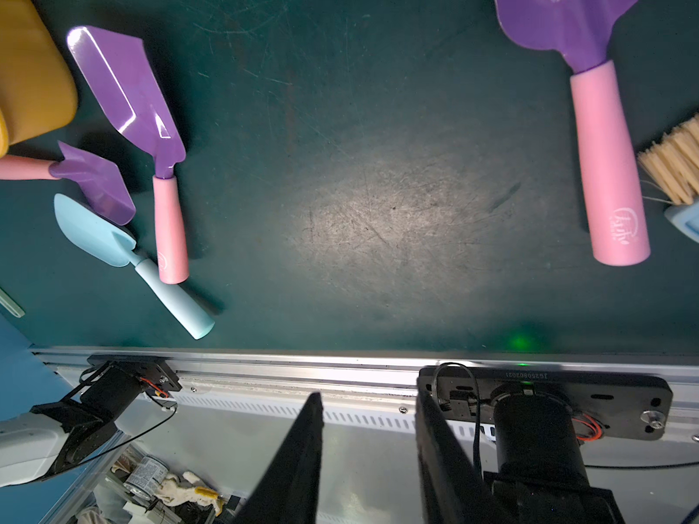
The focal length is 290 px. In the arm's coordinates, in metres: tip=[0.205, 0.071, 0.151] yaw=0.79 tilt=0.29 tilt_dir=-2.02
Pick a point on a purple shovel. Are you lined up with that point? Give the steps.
Purple shovel: pixel (107, 53)
Going straight down, the gripper lands at: (419, 212)
Error right in the picture ≈ -0.223 m
Error up in the picture ≈ 0.092 m
Picture right, in the arm's axes = (cos(yaw), sin(yaw)) = (cos(0.79), sin(0.79)) = (0.704, 0.710)
Picture up, in the arm's axes = (-sin(yaw), cos(yaw)) = (-0.710, 0.704)
Move = error right × picture right + error up × picture up = -0.223 × (0.704, 0.710) + 0.092 × (-0.710, 0.704) = (-0.222, -0.094) m
New position = tip + move = (0.205, 0.071) + (-0.222, -0.094) = (-0.017, -0.023) m
Distance to move = √((-0.222)² + (-0.094)²) = 0.241 m
Lined up (within 0.02 m)? 0.241 ≥ 0.02, so no
